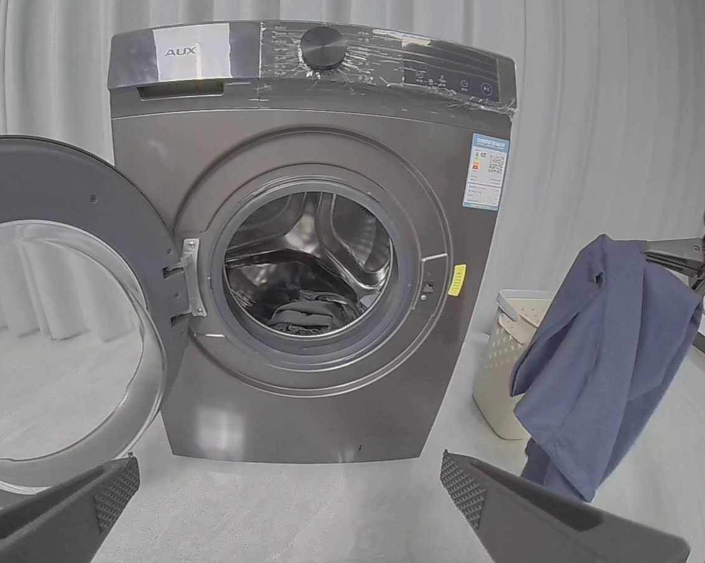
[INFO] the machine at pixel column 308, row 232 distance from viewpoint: 766 millimeters
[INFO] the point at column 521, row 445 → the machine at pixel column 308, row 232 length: 831 millimeters
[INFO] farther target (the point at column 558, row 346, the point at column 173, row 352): The point at column 173, row 352
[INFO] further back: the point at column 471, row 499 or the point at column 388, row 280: The point at column 388, row 280
